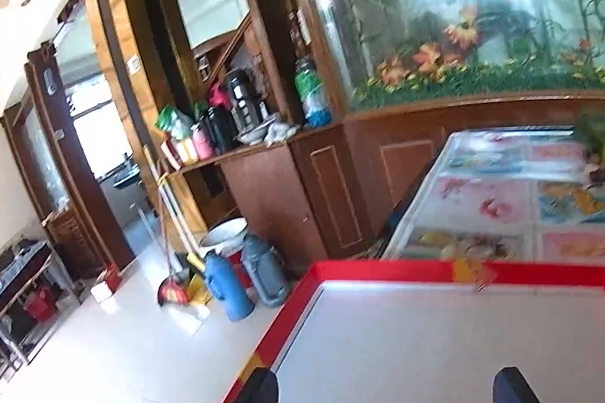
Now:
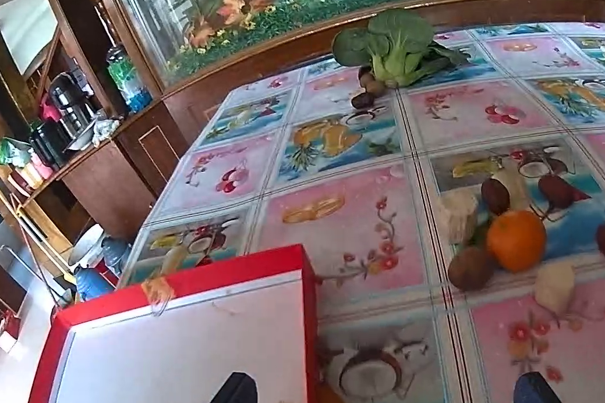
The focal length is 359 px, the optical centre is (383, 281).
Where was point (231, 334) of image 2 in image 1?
[546, 322]
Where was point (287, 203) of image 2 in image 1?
[563, 239]
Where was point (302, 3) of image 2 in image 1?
[491, 69]
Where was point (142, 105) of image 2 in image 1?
[321, 122]
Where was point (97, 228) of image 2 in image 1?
[241, 222]
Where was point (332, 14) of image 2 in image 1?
[517, 87]
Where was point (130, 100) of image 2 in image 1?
[311, 114]
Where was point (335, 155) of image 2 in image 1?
[590, 213]
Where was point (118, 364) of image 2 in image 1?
[406, 326]
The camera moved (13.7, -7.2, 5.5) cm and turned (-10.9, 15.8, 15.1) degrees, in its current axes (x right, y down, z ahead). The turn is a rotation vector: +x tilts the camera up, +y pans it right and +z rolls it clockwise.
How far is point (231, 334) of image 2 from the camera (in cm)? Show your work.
Match in image 1: (546, 322)
Lens distortion: too large to triangulate
Estimated depth ≈ 20.1 cm
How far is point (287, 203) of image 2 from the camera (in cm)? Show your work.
Match in image 1: (563, 239)
Lens distortion: too large to triangulate
Estimated depth ≈ 27.9 cm
